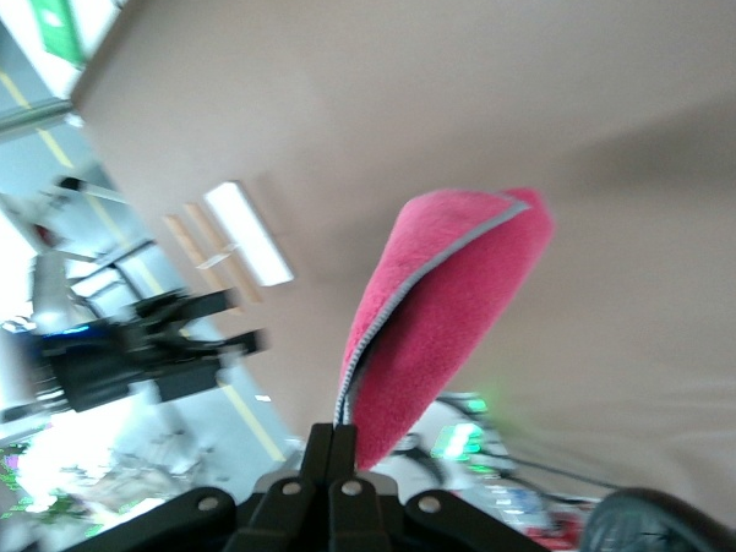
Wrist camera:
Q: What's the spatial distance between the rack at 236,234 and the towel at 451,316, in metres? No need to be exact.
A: about 0.93 metres
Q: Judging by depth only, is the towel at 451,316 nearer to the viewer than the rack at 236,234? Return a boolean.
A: true
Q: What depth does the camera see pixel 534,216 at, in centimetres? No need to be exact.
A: about 23 centimetres
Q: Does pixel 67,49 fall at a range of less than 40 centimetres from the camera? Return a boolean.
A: false
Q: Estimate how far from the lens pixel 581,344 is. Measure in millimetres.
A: about 712 millimetres
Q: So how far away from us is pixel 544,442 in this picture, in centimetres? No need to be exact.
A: about 87 centimetres
